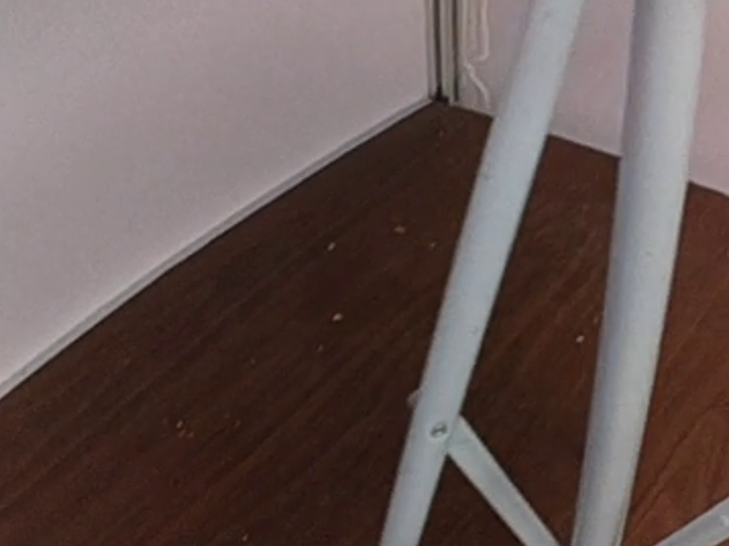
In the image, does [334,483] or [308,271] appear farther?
[308,271]

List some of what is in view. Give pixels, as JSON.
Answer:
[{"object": "legs", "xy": [632, 263]}]

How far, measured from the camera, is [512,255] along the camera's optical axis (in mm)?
529

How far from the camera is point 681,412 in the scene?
1.274ft

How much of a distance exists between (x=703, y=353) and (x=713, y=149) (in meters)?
0.275

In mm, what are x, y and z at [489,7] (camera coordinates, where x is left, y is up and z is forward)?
(-131, 299, 722)

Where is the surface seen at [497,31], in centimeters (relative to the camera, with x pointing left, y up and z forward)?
(-14.3, 27.4, 73.3)

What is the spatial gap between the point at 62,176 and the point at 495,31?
1.601 ft

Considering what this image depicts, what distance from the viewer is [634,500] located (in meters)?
0.347

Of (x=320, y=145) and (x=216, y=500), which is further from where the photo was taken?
(x=320, y=145)

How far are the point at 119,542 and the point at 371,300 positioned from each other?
247mm

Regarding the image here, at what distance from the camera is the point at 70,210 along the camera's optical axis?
50.8 centimetres

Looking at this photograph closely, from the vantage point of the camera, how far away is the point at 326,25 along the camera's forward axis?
64.1cm

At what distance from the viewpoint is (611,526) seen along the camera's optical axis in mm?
238

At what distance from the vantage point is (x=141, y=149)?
0.542m

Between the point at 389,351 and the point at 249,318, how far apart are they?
0.371 ft

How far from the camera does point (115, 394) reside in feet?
1.517

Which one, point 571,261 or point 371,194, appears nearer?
point 571,261
